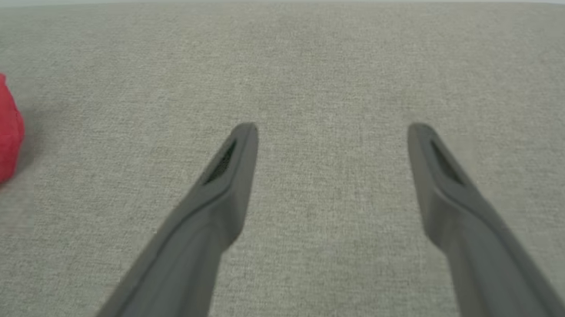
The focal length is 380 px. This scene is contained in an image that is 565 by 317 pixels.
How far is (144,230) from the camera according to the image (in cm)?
22.5

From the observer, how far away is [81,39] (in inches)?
15.10

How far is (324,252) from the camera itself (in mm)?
206

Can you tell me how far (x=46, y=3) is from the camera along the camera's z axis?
674 millimetres

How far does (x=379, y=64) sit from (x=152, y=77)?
0.624ft

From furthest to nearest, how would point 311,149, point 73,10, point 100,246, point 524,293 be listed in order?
1. point 73,10
2. point 311,149
3. point 100,246
4. point 524,293

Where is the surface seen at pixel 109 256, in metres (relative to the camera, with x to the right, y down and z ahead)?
(-0.092, 0.052, 0.218)

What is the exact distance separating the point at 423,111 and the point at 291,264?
14.4cm

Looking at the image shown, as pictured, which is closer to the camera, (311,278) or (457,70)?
(311,278)

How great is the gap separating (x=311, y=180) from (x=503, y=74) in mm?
189

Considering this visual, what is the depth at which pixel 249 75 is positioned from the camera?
308mm

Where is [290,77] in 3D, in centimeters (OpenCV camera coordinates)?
(0.6, -6.6, 30.0)

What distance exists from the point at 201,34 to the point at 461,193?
33.5 centimetres

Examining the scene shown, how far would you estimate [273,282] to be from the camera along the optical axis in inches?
7.87

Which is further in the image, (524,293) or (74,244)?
(74,244)

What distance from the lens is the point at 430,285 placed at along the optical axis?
188 millimetres

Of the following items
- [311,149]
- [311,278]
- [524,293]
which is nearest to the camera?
[524,293]

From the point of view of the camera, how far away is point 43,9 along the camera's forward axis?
0.472 metres

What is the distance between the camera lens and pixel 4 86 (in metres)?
0.259

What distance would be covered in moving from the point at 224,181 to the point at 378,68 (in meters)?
0.245

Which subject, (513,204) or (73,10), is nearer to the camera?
(513,204)

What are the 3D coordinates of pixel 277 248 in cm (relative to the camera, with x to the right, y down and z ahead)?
(-0.2, 4.7, 20.9)

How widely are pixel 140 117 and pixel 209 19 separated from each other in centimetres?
16.2
